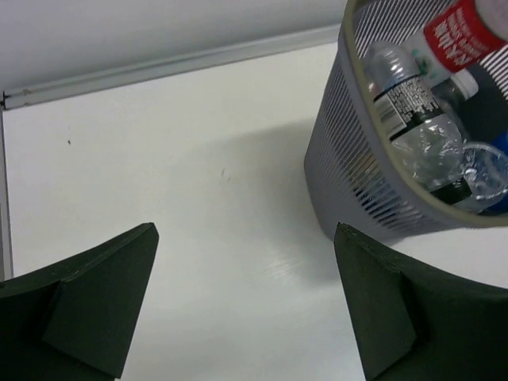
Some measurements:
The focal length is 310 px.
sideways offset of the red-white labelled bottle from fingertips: 0.203 meters to the right
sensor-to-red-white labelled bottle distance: 0.281 meters
